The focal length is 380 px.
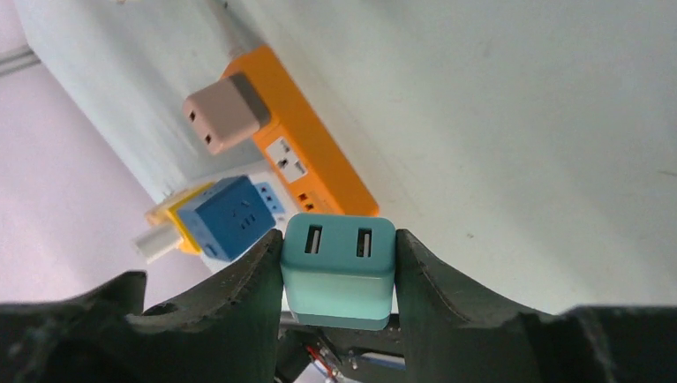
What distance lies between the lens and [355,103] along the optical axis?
0.255 m

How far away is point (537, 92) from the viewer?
0.570ft

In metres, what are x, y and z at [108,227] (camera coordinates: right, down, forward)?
(-0.489, 0.076, 0.805)

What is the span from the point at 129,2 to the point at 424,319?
434 mm

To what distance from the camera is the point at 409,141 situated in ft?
0.793

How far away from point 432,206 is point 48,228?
811mm

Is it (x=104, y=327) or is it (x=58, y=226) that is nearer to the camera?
(x=104, y=327)

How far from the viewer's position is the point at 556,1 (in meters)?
0.149

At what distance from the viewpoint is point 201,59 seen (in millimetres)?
354

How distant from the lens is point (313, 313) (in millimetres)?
145

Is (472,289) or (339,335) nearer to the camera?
(472,289)

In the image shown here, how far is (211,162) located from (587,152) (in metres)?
0.413

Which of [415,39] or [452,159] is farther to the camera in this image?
[452,159]

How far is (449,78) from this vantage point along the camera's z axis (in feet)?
0.651

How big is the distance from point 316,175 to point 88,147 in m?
0.760

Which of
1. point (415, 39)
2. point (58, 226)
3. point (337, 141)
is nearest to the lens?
point (415, 39)

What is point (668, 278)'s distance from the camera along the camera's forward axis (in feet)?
0.598

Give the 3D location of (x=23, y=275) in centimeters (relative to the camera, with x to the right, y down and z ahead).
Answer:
(-59.6, 16.0, 71.6)

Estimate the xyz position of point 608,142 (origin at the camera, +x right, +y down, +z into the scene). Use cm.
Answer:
(12.0, -2.2, 16.5)

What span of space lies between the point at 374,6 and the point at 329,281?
151 millimetres

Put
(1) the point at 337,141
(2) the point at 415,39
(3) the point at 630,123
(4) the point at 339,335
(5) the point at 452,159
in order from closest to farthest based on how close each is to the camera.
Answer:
(3) the point at 630,123 < (2) the point at 415,39 < (5) the point at 452,159 < (1) the point at 337,141 < (4) the point at 339,335

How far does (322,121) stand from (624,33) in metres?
0.190

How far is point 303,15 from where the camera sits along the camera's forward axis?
24.1 centimetres
